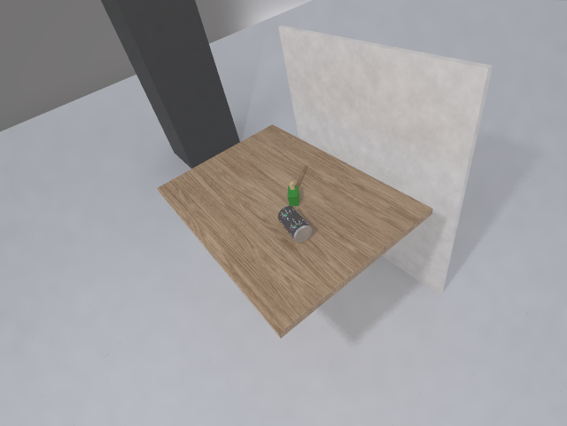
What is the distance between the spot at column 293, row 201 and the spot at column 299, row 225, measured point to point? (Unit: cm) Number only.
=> 17
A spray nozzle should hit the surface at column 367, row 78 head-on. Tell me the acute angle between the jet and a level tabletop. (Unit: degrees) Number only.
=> 0
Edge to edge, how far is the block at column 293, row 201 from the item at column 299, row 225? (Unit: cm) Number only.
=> 5
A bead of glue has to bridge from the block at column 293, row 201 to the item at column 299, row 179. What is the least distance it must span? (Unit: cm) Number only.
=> 2
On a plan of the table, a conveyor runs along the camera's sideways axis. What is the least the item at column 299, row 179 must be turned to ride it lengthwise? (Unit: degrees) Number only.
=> 72
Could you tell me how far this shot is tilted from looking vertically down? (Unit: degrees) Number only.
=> 47
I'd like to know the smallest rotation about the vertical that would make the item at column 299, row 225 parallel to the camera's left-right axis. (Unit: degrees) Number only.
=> 63
